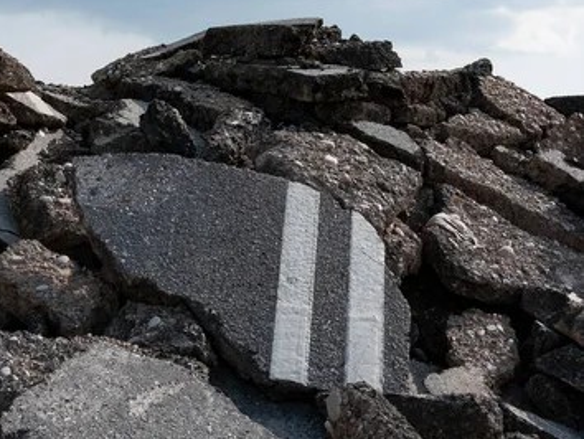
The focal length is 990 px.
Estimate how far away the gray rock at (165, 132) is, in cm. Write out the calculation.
Edge pixels: (155, 99), (192, 157)
True size ≈ 23.4 cm
Apparent size = √((192 − 155)² + (157 − 99)²) = 69 px
Depth = focal length × true size / apparent size = 990 × 23.4 / 69 = 335.7 cm
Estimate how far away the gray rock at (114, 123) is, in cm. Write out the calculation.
Edge pixels: (88, 138), (144, 138)
True size ≈ 20.0 cm
Apparent size = 144 − 88 = 56 px
Depth = focal length × true size / apparent size = 990 × 20.0 / 56 = 353.6 cm
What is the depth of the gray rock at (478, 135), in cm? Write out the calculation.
Edge pixels: (451, 117), (519, 148)
True size ≈ 32.5 cm
Apparent size = √((519 − 451)² + (148 − 117)²) = 75 px
Depth = focal length × true size / apparent size = 990 × 32.5 / 75 = 429.0 cm
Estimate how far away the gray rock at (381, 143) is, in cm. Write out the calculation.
Edge pixels: (349, 125), (424, 157)
True size ≈ 30.9 cm
Apparent size = √((424 − 349)² + (157 − 125)²) = 82 px
Depth = focal length × true size / apparent size = 990 × 30.9 / 82 = 373.1 cm
